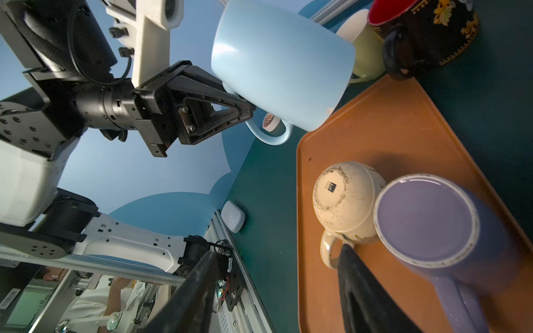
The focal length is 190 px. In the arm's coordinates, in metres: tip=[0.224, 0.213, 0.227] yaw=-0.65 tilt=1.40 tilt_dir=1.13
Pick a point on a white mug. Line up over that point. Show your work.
White mug: at (280, 60)
Spot straight below the gripper: (433, 313)
Offset right in the picture ≈ 0.048 m (measured in the arm's xy plane; from this camera angle, the point appears left of the landing spot)
Offset up in the picture ≈ 0.114 m
Picture right, in the arm's axes = (cos(yaw), sin(yaw)) = (cos(-0.65), sin(-0.65)) = (0.796, -0.605)
Picture up, in the arm's axes = (-sin(yaw), cos(yaw)) = (0.605, 0.796)
Move = offset right × picture right + offset up × picture up = 0.048 × (0.796, -0.605) + 0.114 × (0.605, 0.796) = (0.107, 0.062) m
Goal = tip + move = (0.224, 0.213) + (0.107, 0.062) = (0.331, 0.275) m
Length of the move = √(0.107² + 0.062²) = 0.124 m
Lined up to begin with (within 0.02 m)? 0.124 ≥ 0.02, so no
